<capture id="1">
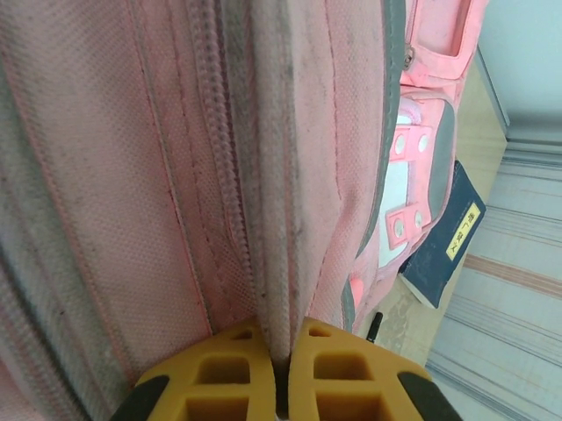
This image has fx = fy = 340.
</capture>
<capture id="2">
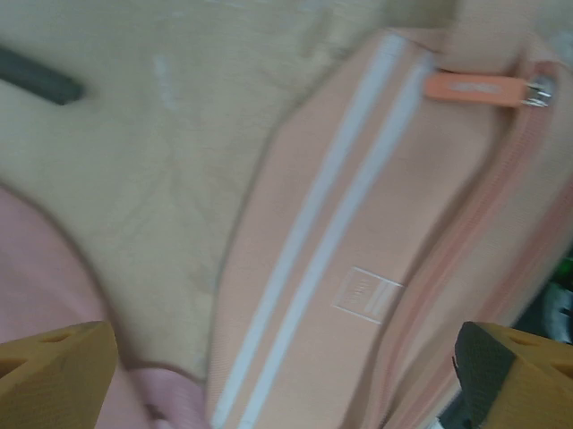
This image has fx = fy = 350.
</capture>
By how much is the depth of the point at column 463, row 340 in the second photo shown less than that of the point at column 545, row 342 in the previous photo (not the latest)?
471 millimetres.

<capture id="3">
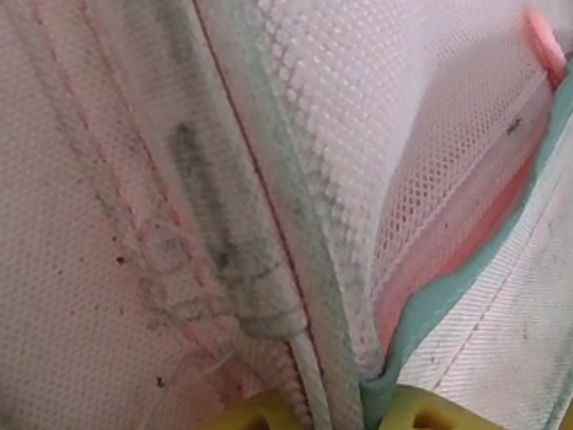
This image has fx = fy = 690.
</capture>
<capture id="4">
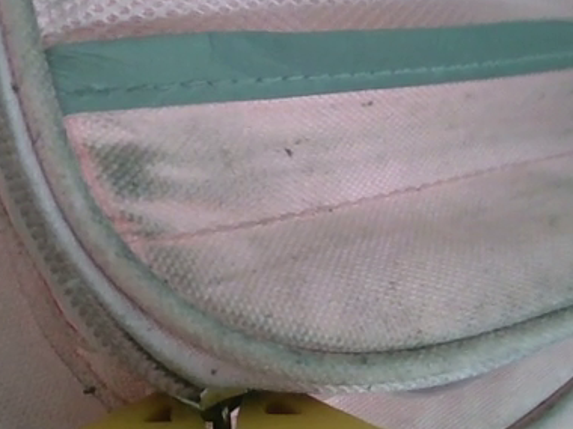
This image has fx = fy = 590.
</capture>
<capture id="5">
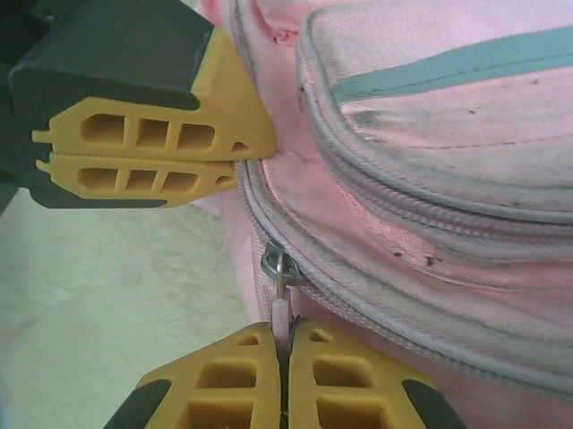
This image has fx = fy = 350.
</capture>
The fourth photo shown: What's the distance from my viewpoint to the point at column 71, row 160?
77 millimetres.

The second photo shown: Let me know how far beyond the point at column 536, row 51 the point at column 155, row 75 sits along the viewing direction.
35 millimetres.

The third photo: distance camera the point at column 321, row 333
85 millimetres.

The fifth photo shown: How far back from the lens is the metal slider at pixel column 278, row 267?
91 millimetres.

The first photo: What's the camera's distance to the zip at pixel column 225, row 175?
66 millimetres.

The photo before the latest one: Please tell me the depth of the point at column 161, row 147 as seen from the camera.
90 millimetres.

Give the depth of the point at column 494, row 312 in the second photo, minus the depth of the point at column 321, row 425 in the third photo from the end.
62 millimetres.

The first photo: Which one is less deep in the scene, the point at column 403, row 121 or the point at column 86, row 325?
The point at column 86, row 325.

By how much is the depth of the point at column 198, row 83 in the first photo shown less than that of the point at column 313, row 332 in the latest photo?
23 millimetres.

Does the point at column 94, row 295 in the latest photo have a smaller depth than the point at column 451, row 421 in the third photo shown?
No.

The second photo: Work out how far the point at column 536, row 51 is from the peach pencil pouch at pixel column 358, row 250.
97 millimetres.

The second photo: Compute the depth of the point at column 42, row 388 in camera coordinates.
68 millimetres.

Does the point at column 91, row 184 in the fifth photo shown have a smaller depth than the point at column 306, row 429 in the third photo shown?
No.

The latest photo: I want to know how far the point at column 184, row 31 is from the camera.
96 millimetres.

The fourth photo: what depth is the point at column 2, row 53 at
77 millimetres.

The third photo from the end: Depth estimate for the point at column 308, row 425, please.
80 millimetres.

